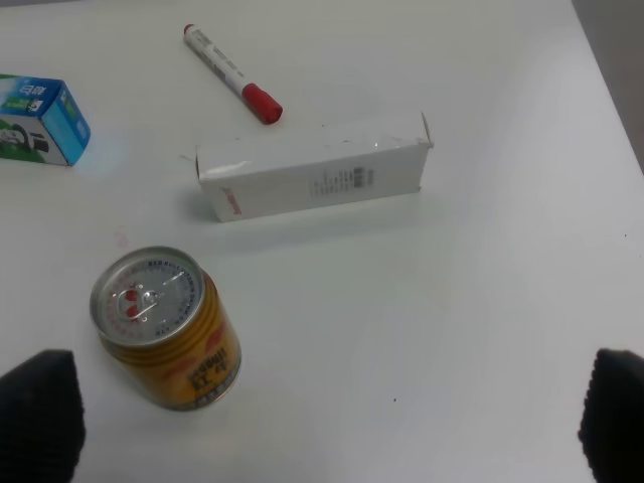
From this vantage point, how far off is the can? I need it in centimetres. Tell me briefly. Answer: The can appears at a camera distance of 31.3 centimetres.
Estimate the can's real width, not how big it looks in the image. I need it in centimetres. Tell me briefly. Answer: A grasp on the can requires a jaw opening of about 6.1 centimetres.
